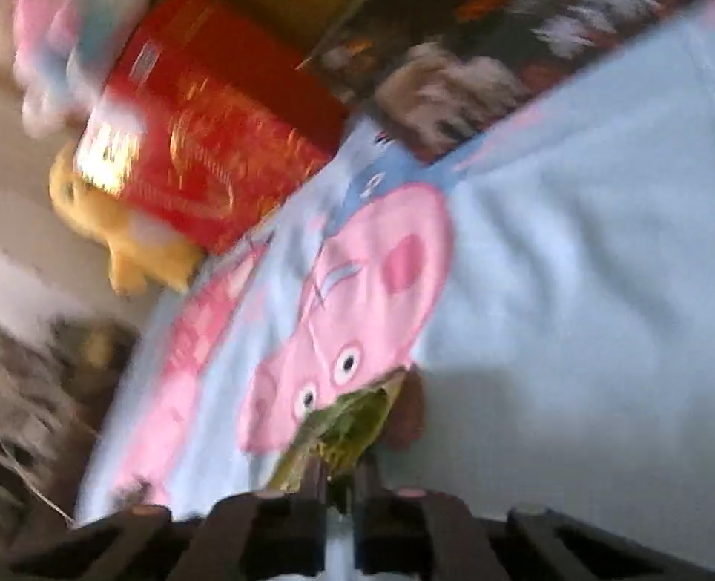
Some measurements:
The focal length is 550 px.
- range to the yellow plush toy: 583 mm.
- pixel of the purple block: Not found.
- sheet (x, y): (647, 307)
